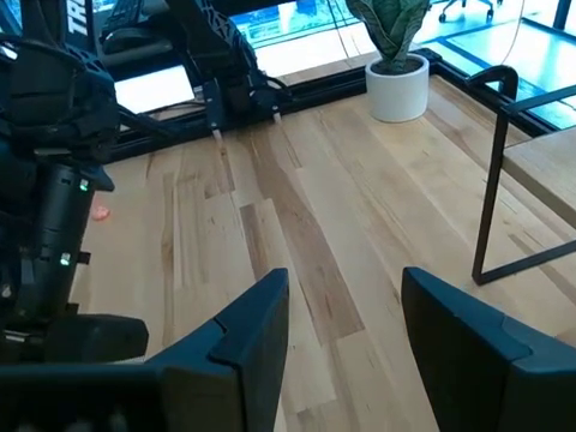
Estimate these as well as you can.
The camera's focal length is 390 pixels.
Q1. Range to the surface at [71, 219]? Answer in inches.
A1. Roughly 10.2 inches from the viewpoint.

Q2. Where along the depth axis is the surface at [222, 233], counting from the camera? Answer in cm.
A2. Somewhere near 48.6 centimetres.

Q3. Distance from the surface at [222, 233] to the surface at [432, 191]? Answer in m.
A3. ~0.263 metres

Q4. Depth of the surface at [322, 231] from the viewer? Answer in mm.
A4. Around 453 millimetres.

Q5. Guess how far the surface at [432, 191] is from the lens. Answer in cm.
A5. 46.6 centimetres, roughly.

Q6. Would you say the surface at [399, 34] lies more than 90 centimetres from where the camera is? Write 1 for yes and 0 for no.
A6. 0

